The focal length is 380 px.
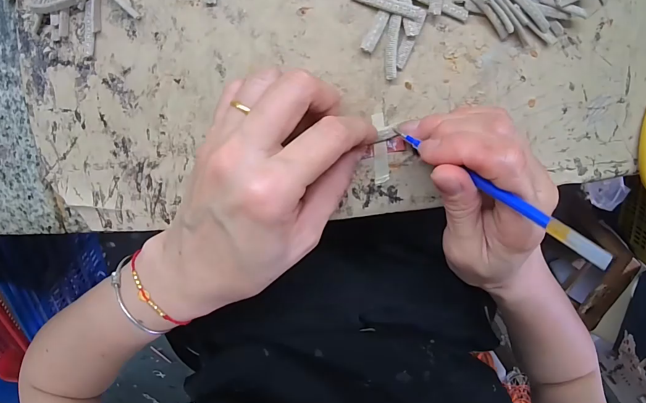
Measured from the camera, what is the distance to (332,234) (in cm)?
31.8

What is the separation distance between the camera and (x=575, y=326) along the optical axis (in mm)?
252

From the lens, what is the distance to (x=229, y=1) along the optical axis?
0.564 feet

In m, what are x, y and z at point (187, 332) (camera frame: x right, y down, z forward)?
(-0.117, 0.117, 0.304)

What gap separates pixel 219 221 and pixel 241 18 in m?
0.104

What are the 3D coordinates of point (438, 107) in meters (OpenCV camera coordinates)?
(0.064, -0.051, 0.200)

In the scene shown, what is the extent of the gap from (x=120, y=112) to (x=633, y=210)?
55.08 inches

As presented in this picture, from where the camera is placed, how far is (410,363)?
0.780 feet

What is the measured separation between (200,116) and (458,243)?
0.149 m

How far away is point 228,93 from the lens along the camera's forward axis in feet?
0.554

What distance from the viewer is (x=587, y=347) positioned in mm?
261

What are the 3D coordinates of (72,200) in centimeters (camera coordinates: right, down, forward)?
(-16.3, 0.5, 20.9)

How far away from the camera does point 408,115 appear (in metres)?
0.201

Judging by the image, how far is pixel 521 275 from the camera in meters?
0.214

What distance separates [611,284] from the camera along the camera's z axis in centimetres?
59.5
